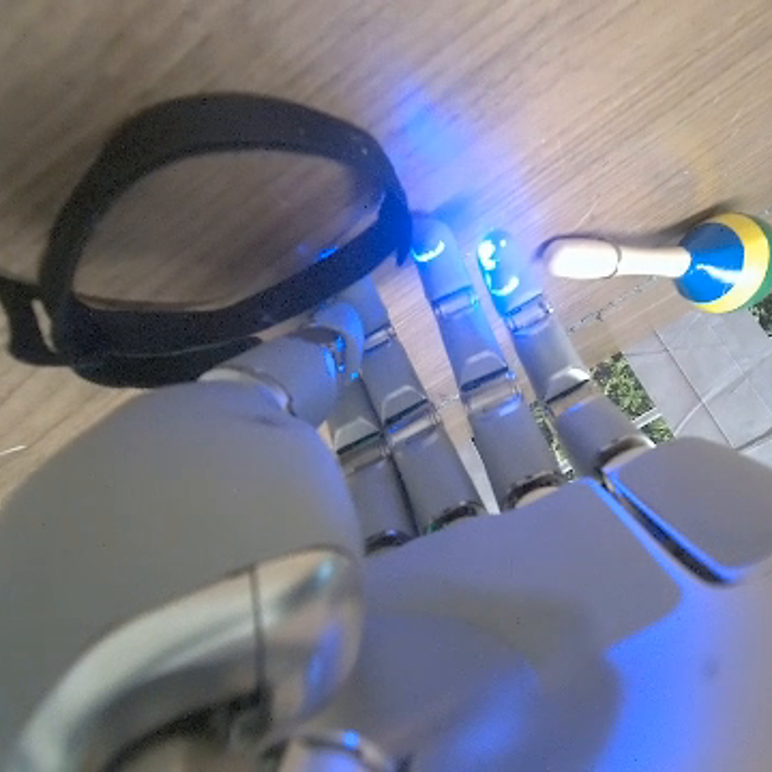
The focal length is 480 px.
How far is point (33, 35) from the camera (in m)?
0.072
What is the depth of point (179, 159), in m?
0.092
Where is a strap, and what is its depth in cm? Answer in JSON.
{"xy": [129, 346], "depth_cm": 13.0}
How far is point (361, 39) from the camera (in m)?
0.096
